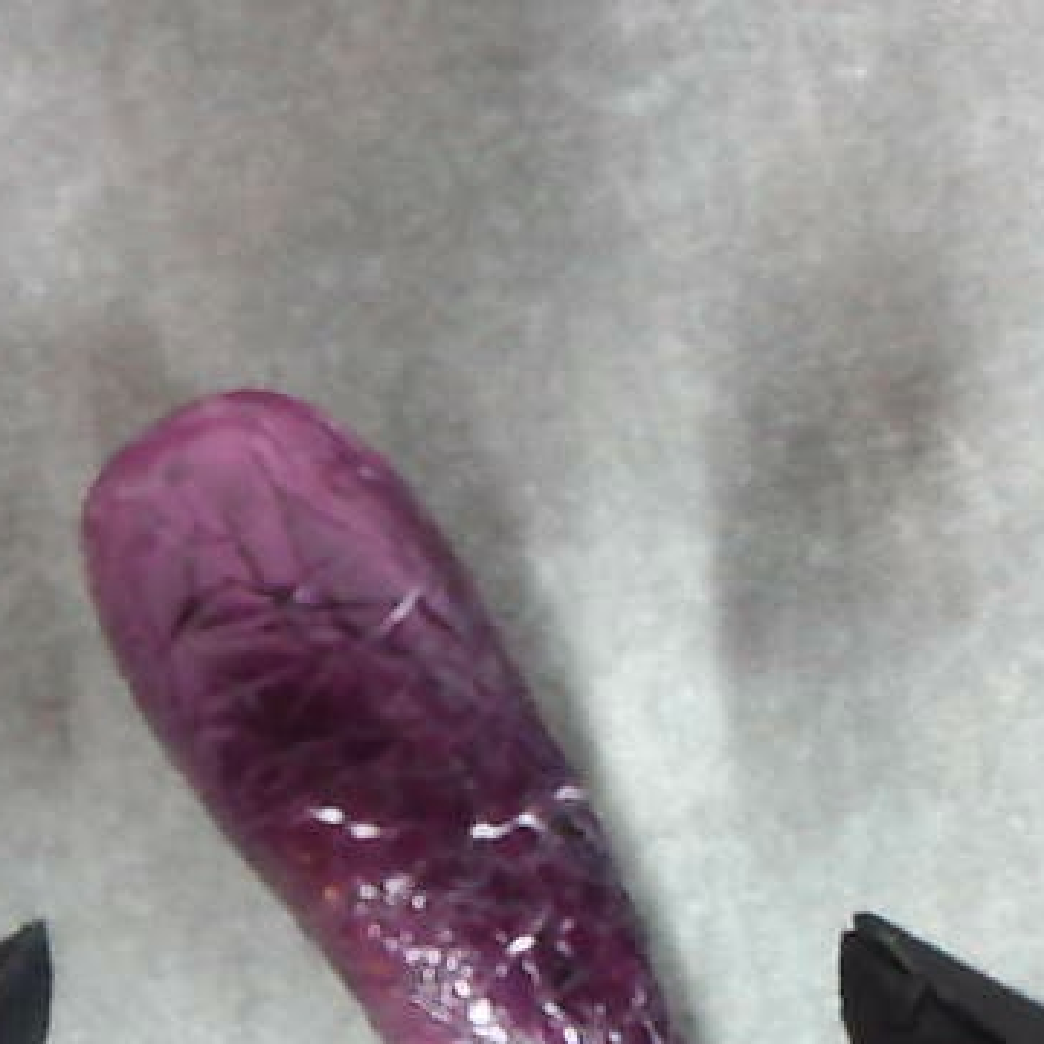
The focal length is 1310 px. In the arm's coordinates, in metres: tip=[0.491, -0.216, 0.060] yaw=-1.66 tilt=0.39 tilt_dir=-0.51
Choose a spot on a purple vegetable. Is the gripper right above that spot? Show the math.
Purple vegetable: pixel (413, 874)
Spot straight below the gripper: (432, 946)
Gap right in the image ~ -0.002 m
Gap up in the image ~ 0.008 m
Image right, in the arm's axes = (cos(yaw), sin(yaw)) = (cos(-1.66), sin(-1.66)) = (-0.089, -0.996)
Image up, in the arm's axes = (-sin(yaw), cos(yaw)) = (0.996, -0.089)
Move = gap right * image right + gap up * image up = -0.002 * (-0.089, -0.996) + 0.008 * (0.996, -0.089) = (0.008, 0.001) m
Target = tip + move = (0.491, -0.216) + (0.008, 0.001) = (0.499, -0.215) m
Distance to move = sqrt(0.008**2 + 0.001**2) = 0.008 m
Lined up (within 0.02 m)? 0.008 < 0.02, so yes
